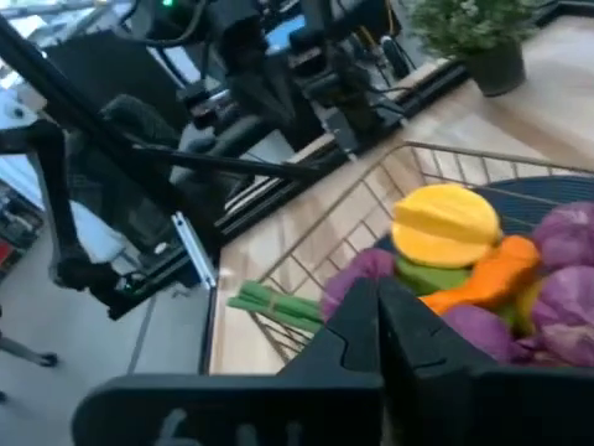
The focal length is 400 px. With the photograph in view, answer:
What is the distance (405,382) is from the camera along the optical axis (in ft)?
0.226

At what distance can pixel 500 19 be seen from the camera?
525mm

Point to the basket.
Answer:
(510,159)

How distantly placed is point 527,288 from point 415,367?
0.255m

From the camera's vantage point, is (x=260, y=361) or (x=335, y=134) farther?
(x=335, y=134)

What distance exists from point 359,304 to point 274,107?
411mm

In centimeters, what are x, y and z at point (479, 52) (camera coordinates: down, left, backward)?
(-24.4, -26.2, -55.6)

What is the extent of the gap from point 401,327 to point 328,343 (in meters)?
0.015

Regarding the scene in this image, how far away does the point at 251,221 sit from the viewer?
79.9 centimetres

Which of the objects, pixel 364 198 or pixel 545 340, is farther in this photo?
pixel 364 198

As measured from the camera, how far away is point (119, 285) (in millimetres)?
971

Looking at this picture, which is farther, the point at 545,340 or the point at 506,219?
the point at 506,219

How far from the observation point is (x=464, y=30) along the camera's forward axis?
545mm

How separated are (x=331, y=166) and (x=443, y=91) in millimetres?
241

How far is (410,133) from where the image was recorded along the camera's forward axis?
66.0 centimetres

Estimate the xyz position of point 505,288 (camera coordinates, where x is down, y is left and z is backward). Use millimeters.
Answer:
(46, -146, -271)

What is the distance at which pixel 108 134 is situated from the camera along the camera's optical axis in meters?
0.733

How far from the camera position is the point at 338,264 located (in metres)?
0.526
